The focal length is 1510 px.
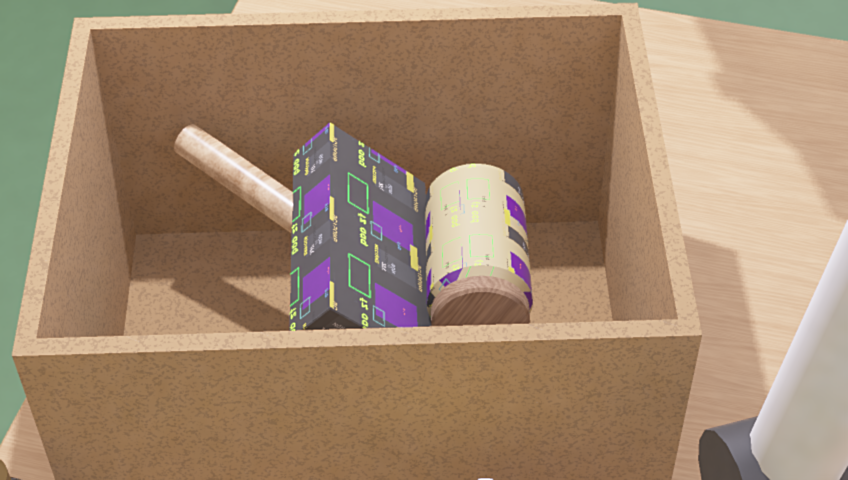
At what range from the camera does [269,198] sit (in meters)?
1.087

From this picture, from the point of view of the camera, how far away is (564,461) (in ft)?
3.194

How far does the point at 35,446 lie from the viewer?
43.04 inches

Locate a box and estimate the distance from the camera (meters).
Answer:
[355, 239], 1.006 meters

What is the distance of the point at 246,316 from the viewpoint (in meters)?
1.168

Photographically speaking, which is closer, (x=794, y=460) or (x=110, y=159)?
(x=794, y=460)

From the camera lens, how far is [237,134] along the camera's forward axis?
114.5 cm

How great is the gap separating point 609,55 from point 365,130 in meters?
0.193

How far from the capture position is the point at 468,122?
114.3 centimetres

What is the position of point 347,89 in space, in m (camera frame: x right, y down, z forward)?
(-0.056, -0.111, 1.114)

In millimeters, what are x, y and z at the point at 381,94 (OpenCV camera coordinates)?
(-31, -108, 1119)

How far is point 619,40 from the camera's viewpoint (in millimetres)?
1085

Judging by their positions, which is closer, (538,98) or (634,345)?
(634,345)

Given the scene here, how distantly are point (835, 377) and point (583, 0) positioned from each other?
0.756 meters

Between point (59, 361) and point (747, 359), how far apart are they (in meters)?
0.527

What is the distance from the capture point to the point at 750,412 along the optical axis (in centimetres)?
110.9

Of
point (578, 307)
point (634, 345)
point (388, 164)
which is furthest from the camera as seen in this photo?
point (578, 307)

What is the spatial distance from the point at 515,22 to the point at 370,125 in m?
0.144
